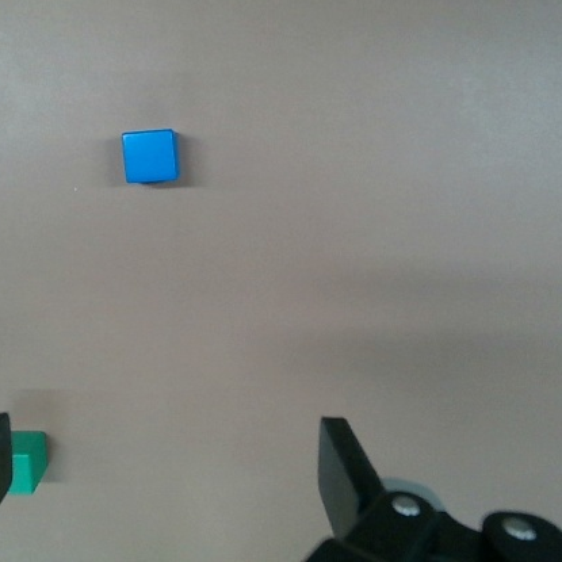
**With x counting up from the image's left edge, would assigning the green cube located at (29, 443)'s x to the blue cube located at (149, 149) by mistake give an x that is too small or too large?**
Too small.

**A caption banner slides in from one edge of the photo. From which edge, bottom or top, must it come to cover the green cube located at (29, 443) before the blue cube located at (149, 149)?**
Bottom.

